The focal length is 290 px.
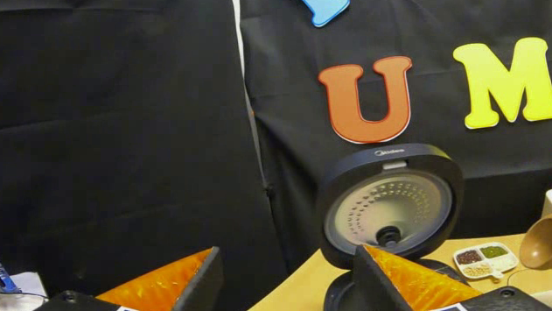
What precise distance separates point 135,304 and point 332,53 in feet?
3.148

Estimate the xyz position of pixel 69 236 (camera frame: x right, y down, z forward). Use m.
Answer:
(-0.582, 0.279, 0.599)

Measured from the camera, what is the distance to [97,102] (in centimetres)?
67.7

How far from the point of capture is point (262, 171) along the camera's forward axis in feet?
3.648

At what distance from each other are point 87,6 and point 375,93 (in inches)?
39.30

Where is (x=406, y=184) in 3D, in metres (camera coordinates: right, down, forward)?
(0.173, 0.047, 0.344)

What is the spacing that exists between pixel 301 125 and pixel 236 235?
1.700 ft

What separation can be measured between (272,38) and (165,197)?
770 millimetres

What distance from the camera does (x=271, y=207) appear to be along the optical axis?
44.34 inches

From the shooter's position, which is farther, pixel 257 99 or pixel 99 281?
pixel 257 99

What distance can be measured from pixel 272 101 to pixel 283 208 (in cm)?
47.7

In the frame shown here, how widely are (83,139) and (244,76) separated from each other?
0.687 meters

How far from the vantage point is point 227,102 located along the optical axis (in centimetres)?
99.6

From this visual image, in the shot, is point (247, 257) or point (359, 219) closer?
point (359, 219)

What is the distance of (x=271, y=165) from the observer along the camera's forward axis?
1.088m

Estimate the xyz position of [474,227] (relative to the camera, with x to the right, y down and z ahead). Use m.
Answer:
(0.598, 0.271, 0.676)

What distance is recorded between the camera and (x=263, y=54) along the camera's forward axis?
40.51 inches

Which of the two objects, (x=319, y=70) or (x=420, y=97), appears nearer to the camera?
(x=420, y=97)

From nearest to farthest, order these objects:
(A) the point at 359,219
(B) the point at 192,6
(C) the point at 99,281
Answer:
1. (A) the point at 359,219
2. (C) the point at 99,281
3. (B) the point at 192,6

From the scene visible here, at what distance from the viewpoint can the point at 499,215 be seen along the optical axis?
62.8cm

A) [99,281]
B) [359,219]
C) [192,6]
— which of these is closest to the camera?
[359,219]

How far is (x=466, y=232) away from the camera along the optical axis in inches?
27.19

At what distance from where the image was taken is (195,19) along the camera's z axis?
89.3 centimetres
